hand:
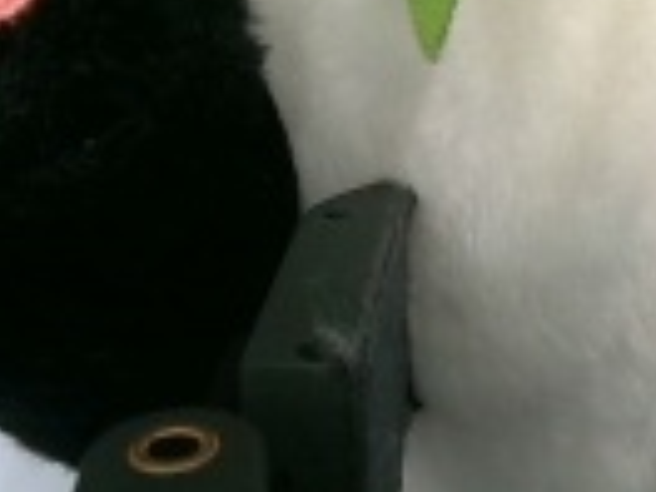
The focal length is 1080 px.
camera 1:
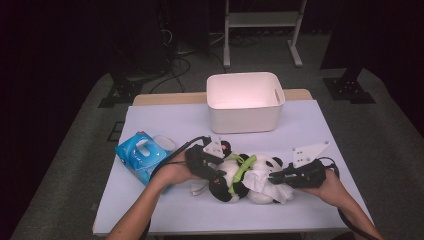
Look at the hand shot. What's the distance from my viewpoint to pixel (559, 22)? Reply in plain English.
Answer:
Depth: 103 mm.
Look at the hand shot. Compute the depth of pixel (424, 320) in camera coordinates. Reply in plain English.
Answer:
97 mm, roughly.
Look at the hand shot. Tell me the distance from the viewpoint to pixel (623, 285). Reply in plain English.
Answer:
91 mm, roughly.
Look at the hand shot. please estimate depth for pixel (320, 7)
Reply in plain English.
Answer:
Close to 97 mm.
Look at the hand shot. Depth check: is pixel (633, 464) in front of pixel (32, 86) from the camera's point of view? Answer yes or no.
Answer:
No.
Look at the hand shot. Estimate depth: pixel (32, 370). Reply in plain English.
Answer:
Estimated at 83 mm.
